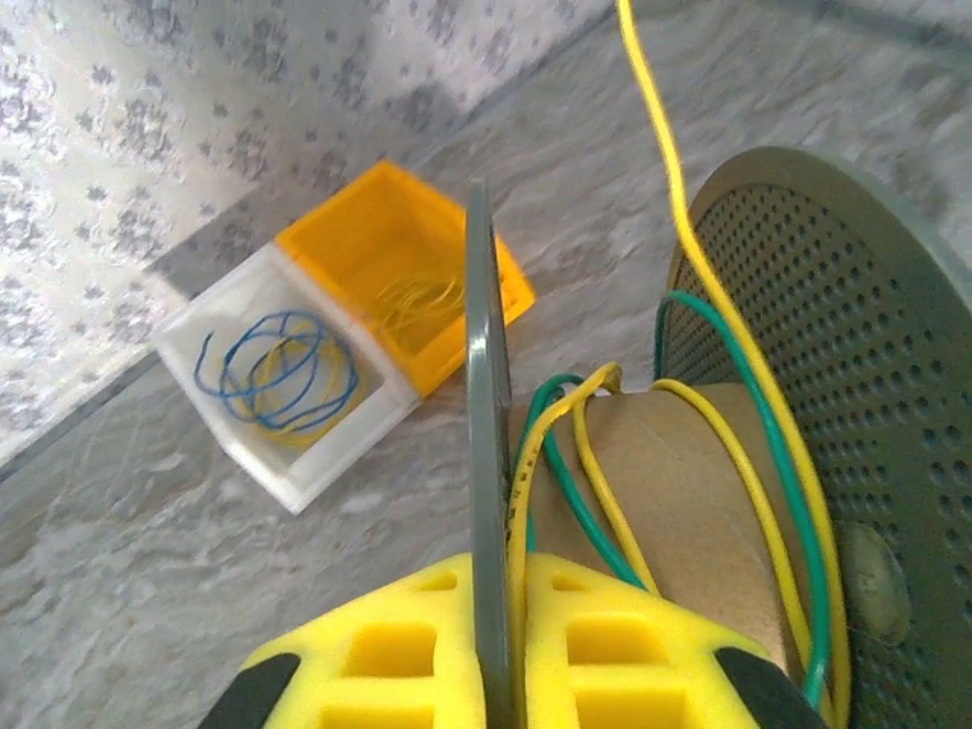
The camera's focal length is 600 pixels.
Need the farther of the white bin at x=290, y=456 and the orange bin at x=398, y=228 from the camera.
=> the orange bin
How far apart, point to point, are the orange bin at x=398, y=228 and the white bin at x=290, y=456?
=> 23 centimeters
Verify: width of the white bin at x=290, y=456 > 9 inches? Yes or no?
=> no
